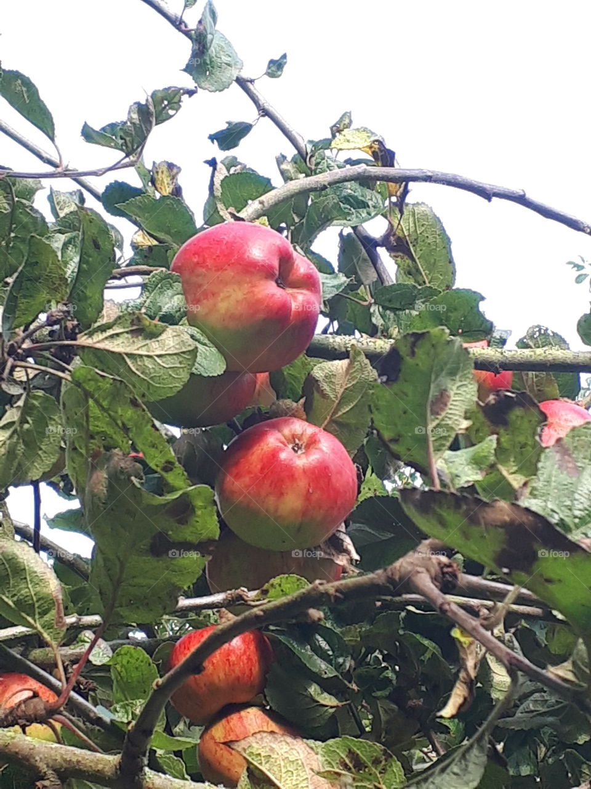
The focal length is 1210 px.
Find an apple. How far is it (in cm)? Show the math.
Position in the image: (249, 294)
Edges: (200, 233), (298, 355)
Span in the image = sqrt((298 - 200)**2 + (355 - 233)**2) = 156 px
Actual span ~ 8.2 cm
Depth = focal length * actual span / span in the image = 1210 * 8.2 / 156 = 63.6 cm
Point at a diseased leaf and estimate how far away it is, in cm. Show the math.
Position in the image: (422, 396)
Edges: (407, 462), (439, 328)
Span in the image = sqrt((439 - 407)**2 + (462 - 328)**2) = 138 px
Actual span ~ 5.9 cm
Depth = focal length * actual span / span in the image = 1210 * 5.9 / 138 = 51.7 cm
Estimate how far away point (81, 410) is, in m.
0.54
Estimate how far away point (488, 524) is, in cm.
41.5
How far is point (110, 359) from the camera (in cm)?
56.0
